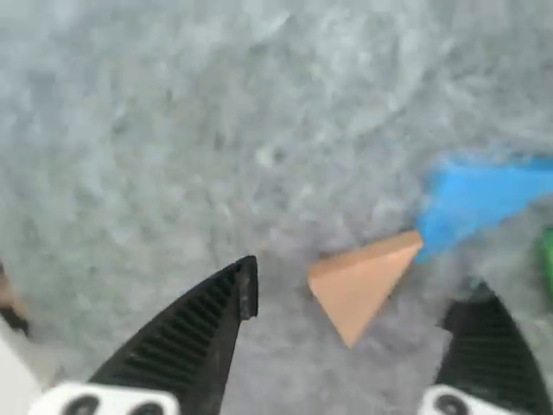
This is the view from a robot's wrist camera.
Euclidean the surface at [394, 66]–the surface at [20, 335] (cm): 18.1
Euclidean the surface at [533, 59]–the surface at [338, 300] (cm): 8.3
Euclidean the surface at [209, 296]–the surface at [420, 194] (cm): 6.6
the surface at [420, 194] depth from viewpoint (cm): 11.2
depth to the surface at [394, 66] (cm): 9.7
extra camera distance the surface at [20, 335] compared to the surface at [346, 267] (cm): 4.8
